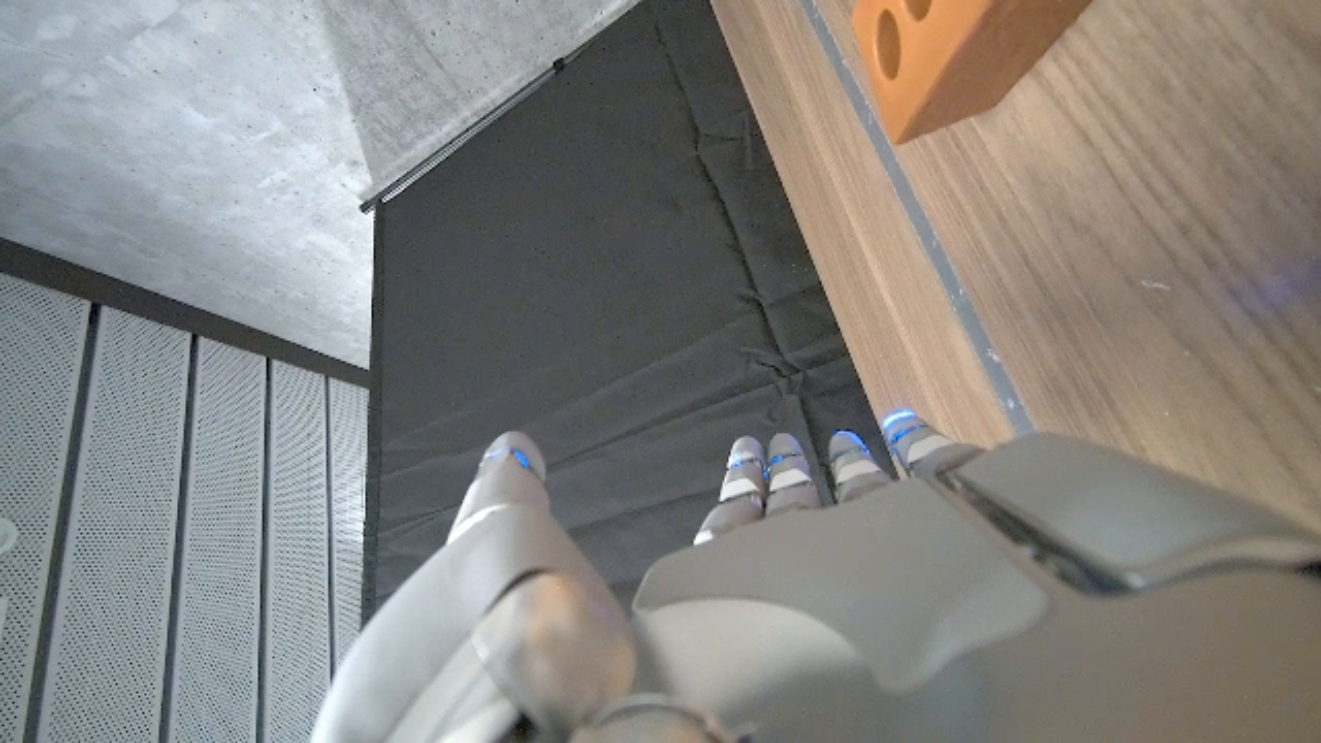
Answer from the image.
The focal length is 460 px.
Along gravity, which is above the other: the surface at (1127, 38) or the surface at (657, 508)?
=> The surface at (657, 508) is higher.
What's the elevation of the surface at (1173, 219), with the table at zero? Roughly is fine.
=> Its height is 0 millimeters.
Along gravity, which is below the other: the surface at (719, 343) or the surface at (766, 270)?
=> It's the surface at (766, 270).
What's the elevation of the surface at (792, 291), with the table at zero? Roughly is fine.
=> It's 16 millimeters up.
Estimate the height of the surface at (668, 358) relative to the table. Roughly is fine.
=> Its height is 209 millimeters.
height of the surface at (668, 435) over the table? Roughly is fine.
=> Its height is 237 millimeters.
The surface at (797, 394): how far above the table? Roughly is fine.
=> It's 53 millimeters up.
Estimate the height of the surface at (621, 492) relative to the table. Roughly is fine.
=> It's 324 millimeters up.
